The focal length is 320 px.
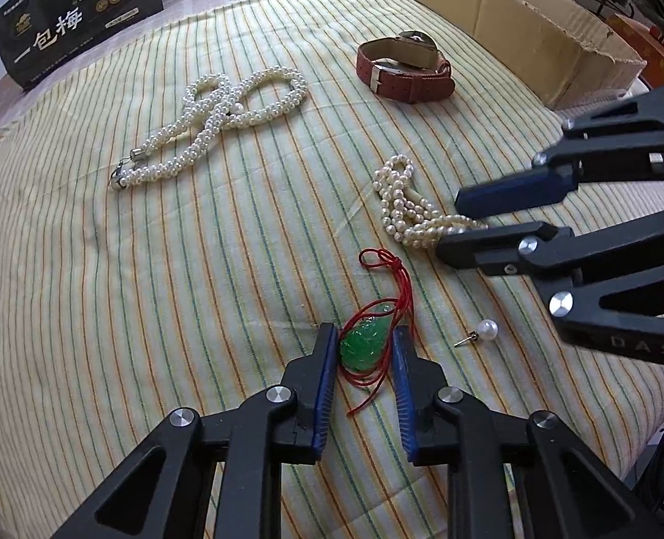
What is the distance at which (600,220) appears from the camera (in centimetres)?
13.9

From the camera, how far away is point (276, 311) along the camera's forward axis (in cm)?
12.3

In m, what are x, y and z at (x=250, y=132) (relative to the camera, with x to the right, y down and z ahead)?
(-0.046, -0.073, 0.157)

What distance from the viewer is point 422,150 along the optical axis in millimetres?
152

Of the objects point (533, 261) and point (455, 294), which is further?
point (455, 294)

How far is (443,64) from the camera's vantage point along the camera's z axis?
157mm

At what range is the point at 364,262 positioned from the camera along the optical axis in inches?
5.13

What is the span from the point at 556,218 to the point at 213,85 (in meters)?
0.224

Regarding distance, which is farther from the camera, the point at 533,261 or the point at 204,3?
the point at 204,3

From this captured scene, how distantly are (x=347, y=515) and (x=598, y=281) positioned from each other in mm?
118

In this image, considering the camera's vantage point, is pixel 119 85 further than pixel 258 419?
Yes

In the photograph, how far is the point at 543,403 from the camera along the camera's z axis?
0.105m

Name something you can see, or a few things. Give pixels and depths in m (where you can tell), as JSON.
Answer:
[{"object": "brown leather watch", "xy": [405, 68]}, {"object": "black printed box", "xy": [77, 16]}, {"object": "strand", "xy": [412, 217]}, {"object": "pearl earring", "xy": [482, 331], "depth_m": 0.117}, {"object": "open cardboard box", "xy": [515, 16], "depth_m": 0.147}, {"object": "long pearl necklace", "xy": [217, 119]}]

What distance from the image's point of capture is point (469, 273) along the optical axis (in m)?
0.129

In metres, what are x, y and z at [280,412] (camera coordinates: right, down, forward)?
(-0.014, 0.037, 0.075)

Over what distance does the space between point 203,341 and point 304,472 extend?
64mm

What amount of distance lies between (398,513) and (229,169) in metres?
0.169

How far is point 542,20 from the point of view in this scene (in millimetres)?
128
